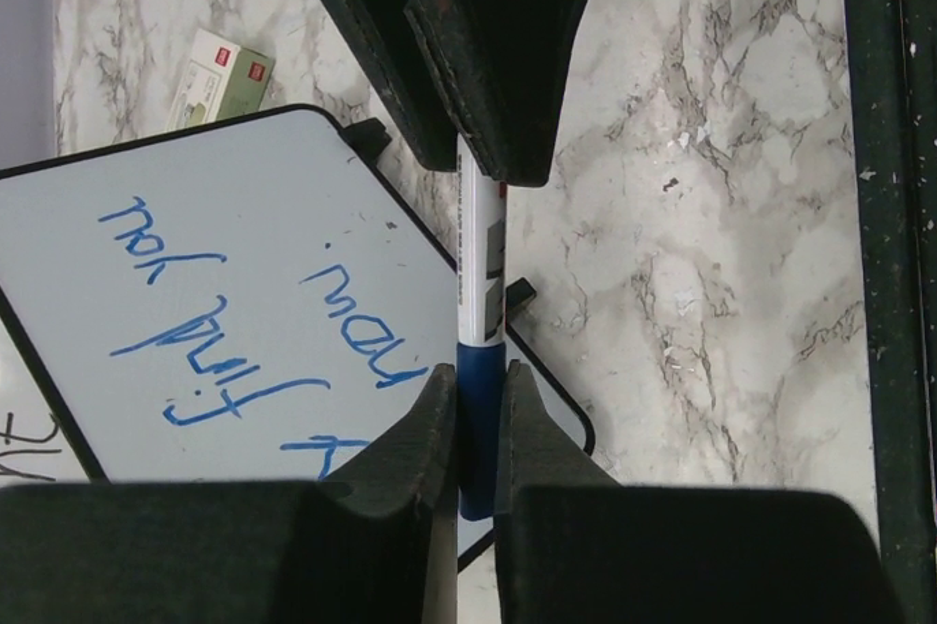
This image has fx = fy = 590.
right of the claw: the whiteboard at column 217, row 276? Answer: no
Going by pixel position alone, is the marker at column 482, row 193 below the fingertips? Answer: no
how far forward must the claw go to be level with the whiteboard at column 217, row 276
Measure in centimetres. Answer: approximately 12.8 centimetres
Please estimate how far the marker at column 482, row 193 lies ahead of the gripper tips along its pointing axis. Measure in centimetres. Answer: approximately 0.9 centimetres
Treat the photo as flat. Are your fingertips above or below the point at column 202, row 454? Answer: above
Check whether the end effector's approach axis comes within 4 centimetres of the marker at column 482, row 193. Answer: no
